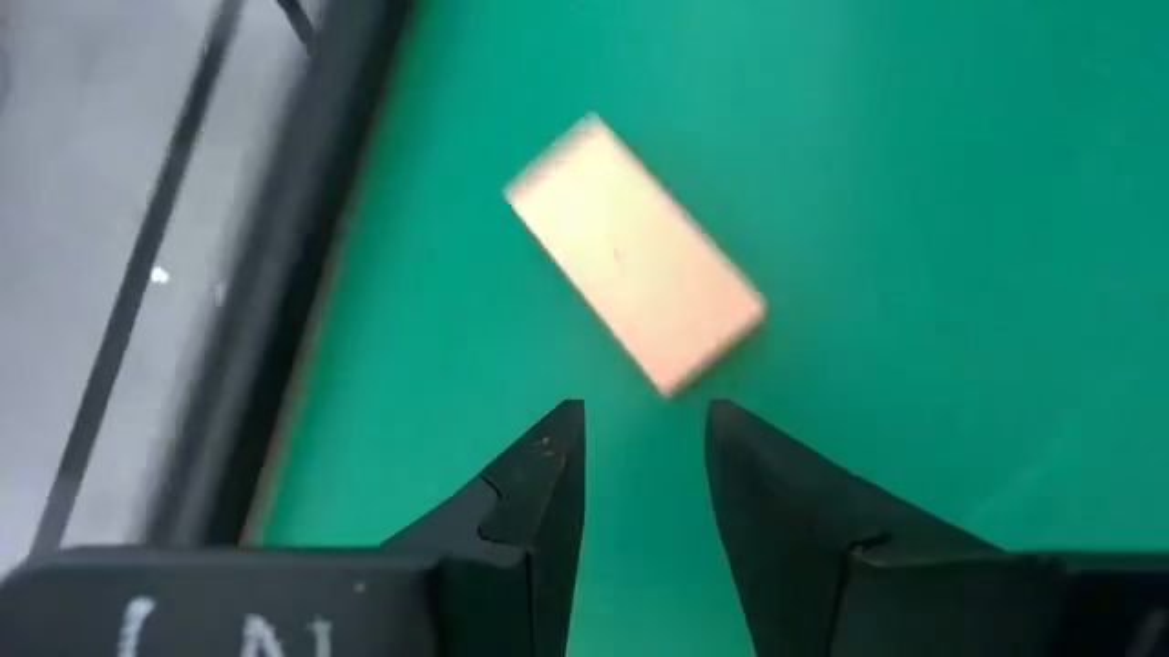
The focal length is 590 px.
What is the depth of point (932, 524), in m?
0.063
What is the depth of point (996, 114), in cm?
12.5
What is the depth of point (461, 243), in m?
0.149
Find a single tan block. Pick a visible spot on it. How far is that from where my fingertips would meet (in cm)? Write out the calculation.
Where the fingertips would meet: pixel (643, 437), depth ≈ 11.0 cm
Single tan block: pixel (632, 254), depth ≈ 12.7 cm
Forward = object depth − fingertip depth = 12.7 − 11.0 = 1.7 cm
Right of the fingertips ≈ -0.1 cm
Down from the fingertips ≈ -3.6 cm
Total distance = √(forward² + right² + down²) = √(1.7² + (-0.1)² + (-3.6)²) = 4.0 cm
